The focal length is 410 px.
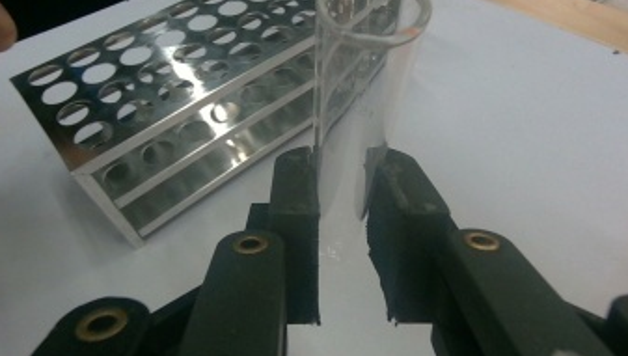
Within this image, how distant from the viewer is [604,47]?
0.328m

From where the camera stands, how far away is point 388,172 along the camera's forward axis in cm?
8.9

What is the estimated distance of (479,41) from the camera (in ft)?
1.135

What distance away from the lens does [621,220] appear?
0.228m

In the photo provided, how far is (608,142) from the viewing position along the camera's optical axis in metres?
0.265

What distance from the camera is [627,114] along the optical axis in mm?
279

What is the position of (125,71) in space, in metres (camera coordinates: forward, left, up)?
(0.230, 0.107, 0.060)

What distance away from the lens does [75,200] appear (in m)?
0.269

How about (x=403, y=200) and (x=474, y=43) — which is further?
(x=474, y=43)

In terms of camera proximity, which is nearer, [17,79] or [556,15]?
[17,79]

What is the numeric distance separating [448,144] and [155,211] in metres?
0.193

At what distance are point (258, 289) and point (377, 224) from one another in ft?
0.129

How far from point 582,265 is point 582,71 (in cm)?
17.4

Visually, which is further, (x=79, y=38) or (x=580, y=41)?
(x=79, y=38)

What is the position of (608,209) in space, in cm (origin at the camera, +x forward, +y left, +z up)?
(23.3, -17.1, -1.8)

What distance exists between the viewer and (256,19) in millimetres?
254

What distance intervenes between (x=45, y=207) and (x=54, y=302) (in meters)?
0.075
